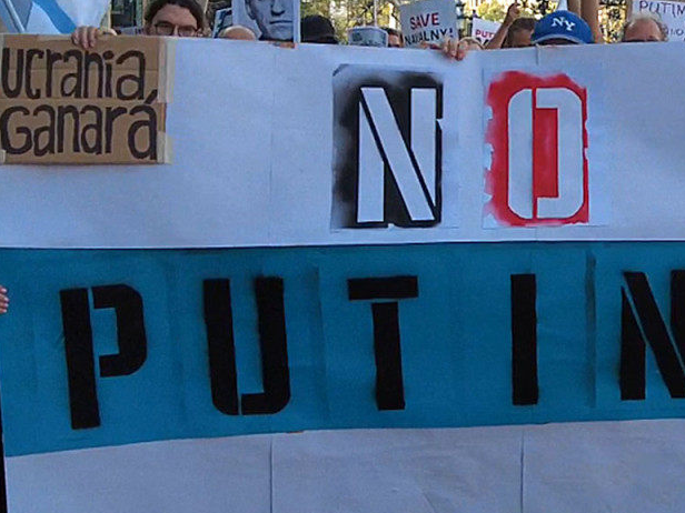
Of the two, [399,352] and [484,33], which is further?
[484,33]

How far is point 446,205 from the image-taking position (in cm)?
358

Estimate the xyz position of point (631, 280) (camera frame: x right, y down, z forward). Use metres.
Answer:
(0.77, 0.07, 3.60)

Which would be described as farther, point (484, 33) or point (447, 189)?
point (484, 33)

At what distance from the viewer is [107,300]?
11.6 ft

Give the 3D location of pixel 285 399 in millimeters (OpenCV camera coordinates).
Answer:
(-147, 373, 3612)

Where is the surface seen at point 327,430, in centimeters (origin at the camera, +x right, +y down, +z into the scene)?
(-4, 46, 363)

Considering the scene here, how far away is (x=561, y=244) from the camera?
359 centimetres

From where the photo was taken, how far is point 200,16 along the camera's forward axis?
437 cm

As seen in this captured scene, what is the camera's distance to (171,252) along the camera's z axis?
3.53m

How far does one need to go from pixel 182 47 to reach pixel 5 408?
3.30 ft

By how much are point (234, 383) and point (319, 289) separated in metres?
0.33

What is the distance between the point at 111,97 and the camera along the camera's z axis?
11.4 ft

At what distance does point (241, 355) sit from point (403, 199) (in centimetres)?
58

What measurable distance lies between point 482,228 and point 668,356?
62 cm

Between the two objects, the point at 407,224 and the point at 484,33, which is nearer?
the point at 407,224

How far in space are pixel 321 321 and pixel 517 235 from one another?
1.85ft

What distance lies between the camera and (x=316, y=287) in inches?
141

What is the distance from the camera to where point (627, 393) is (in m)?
3.63

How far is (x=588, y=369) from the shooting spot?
3629 mm

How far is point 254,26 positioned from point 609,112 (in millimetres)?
3581
